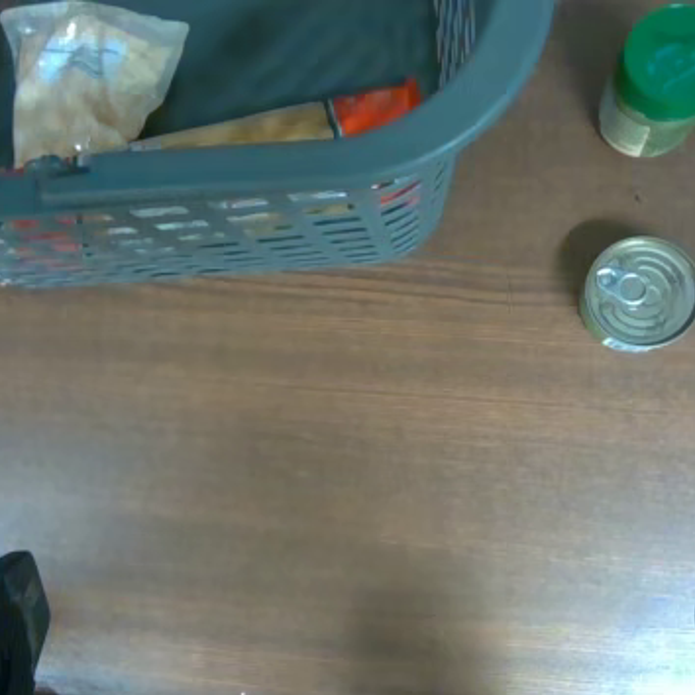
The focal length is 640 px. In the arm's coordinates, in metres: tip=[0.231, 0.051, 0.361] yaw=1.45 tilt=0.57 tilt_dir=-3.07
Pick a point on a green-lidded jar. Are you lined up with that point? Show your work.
Green-lidded jar: pixel (676, 65)
Going straight down, the gripper lands at: (439, 467)
Offset right in the image ≈ 0.150 m
Offset up in the image ≈ 0.248 m
Image right, in the arm's axes = (cos(yaw), sin(yaw)) = (cos(1.45), sin(1.45)) = (0.121, 0.993)
Image up, in the arm's axes = (-sin(yaw), cos(yaw)) = (-0.993, 0.121)
Move = offset right × image right + offset up × image up = 0.150 × (0.121, 0.993) + 0.248 × (-0.993, 0.121) = (-0.228, 0.179) m
Target = tip + move = (0.231, 0.051) + (-0.228, 0.179) = (0.003, 0.230) m
Distance to move = √((-0.228)² + 0.179²) = 0.290 m
Lined up (within 0.02 m)? 0.290 ≥ 0.02, so no
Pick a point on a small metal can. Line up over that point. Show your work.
Small metal can: pixel (641, 295)
Going straight down, the gripper lands at: (439, 467)
Offset right in the image ≈ 0.137 m
Offset up in the image ≈ 0.116 m
Image right, in the arm's axes = (cos(yaw), sin(yaw)) = (cos(1.45), sin(1.45)) = (0.121, 0.993)
Image up, in the arm's axes = (-sin(yaw), cos(yaw)) = (-0.993, 0.121)
Move = offset right × image right + offset up × image up = 0.137 × (0.121, 0.993) + 0.116 × (-0.993, 0.121) = (-0.099, 0.150) m
Target = tip + move = (0.231, 0.051) + (-0.099, 0.150) = (0.132, 0.201) m
Distance to move = √((-0.099)² + 0.150²) = 0.180 m
Already lined up (within 0.02 m)? 0.180 ≥ 0.02, so no
